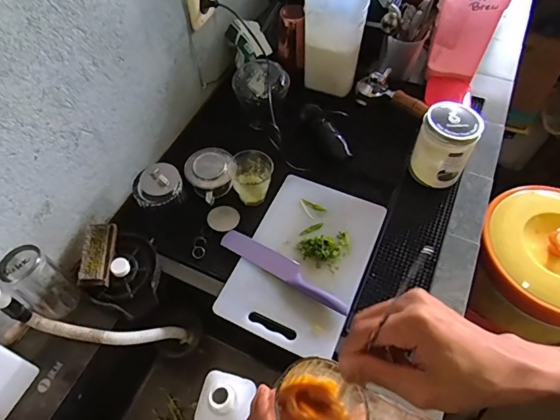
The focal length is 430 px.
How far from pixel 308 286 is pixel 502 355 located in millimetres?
342

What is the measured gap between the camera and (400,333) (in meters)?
0.347

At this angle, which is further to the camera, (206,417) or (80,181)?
(80,181)

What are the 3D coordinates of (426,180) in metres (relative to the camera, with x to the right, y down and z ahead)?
(0.263, -0.056, 0.787)

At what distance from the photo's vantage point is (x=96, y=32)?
576mm

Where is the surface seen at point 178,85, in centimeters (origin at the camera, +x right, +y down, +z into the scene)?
(-20.0, -24.4, 81.0)

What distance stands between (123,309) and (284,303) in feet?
0.817

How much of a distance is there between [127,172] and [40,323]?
0.286m

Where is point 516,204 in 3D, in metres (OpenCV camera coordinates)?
(0.502, -0.015, 0.949)

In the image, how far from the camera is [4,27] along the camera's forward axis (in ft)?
1.475

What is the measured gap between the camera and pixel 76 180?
25.59 inches

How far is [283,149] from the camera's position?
812mm

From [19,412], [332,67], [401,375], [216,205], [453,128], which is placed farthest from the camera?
[332,67]

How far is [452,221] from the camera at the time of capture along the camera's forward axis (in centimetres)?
76.4

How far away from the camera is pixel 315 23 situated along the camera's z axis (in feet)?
2.641

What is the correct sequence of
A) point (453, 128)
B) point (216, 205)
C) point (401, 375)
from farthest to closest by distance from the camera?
point (216, 205) → point (453, 128) → point (401, 375)

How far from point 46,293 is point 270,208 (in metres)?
0.379

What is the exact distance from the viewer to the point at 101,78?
62.0cm

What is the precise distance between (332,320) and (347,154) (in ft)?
1.011

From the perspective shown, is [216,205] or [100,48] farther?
[216,205]

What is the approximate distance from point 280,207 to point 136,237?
25.5 centimetres

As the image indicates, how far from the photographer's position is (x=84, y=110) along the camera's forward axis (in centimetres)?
61.2
